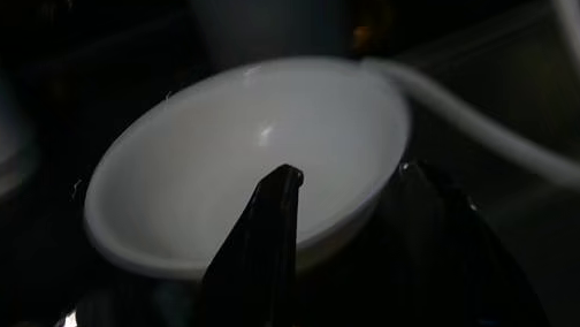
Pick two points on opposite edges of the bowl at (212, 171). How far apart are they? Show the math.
Real size: about 14.3 cm
Opposite edges: (91, 181), (401, 156)
Size in pixels = sqrt((401 - 91)^2 + (181 - 156)^2) = 311 px
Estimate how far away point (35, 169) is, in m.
0.341
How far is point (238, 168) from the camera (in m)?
0.269
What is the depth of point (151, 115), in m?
0.266
